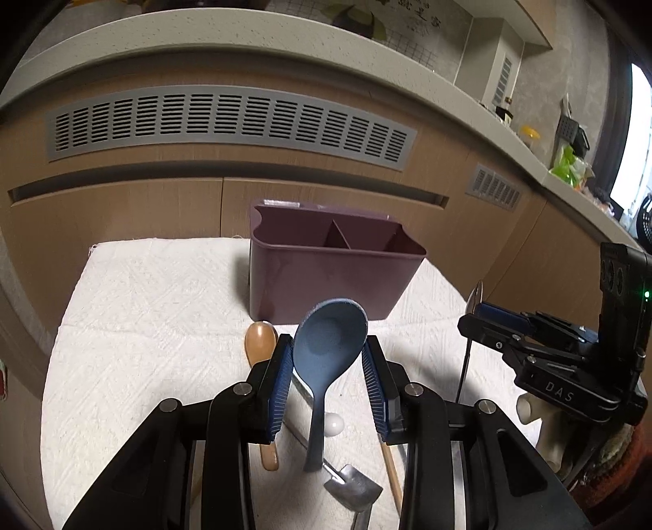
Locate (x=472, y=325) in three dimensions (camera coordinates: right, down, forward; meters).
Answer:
(0.110, 0.038, 0.165)

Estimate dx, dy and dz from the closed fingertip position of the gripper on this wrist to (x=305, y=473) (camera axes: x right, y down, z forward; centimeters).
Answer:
(-1.7, 12.5, 2.7)

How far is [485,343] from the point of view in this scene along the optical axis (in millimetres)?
152

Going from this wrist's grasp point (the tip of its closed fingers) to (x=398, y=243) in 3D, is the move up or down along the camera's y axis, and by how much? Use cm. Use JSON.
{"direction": "up", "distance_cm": 7.7}

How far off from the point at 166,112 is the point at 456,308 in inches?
20.53

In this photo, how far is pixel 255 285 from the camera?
23.5 centimetres

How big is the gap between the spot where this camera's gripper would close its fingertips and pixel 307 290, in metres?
0.12

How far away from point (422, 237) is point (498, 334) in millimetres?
423

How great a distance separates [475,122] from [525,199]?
0.44 metres

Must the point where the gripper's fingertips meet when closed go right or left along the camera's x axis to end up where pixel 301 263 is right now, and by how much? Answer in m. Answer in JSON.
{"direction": "left", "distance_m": 0.022}

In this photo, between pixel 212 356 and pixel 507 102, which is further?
pixel 507 102

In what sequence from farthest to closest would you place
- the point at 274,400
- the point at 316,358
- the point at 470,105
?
1. the point at 470,105
2. the point at 316,358
3. the point at 274,400

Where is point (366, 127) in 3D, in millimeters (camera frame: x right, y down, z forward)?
(60, -225, 331)

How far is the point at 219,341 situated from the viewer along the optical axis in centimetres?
23.3

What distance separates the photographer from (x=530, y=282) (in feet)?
2.06

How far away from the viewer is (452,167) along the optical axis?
1.415ft

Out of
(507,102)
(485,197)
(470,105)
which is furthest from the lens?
(507,102)

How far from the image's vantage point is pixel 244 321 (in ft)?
0.86

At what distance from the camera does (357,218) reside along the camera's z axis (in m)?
0.30

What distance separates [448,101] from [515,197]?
0.45 meters

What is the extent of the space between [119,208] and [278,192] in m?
0.25

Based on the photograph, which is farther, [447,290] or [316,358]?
[447,290]

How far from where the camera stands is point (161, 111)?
0.22 meters

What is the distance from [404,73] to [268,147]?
0.23 metres

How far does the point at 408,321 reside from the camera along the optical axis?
330mm

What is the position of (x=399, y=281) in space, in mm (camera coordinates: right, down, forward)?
(83, 6, 278)
